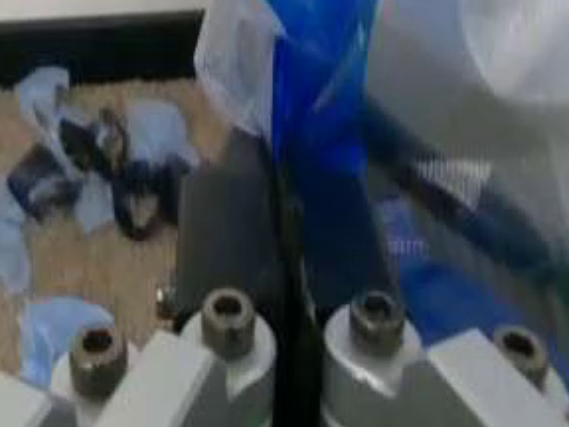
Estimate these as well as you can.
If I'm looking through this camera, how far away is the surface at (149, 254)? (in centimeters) ~44.9cm.
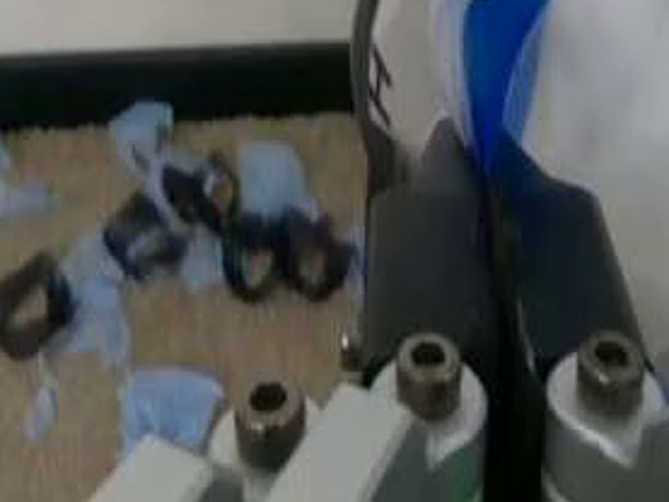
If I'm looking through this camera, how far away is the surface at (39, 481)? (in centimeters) ~45.9cm.
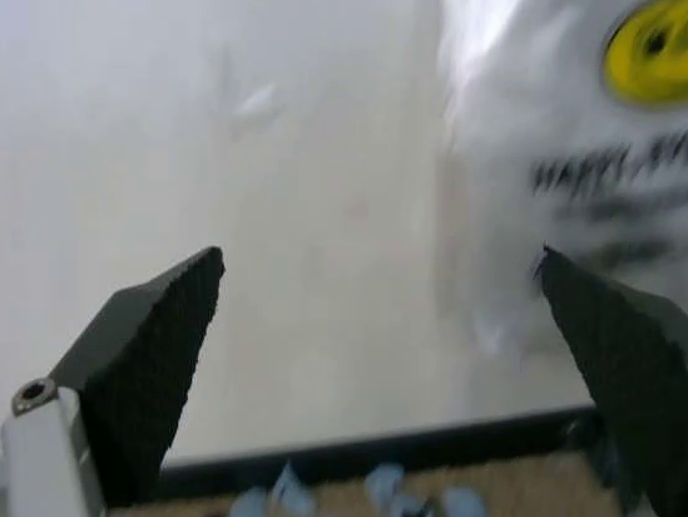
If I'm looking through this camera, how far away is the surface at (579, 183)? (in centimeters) ~31.5cm.
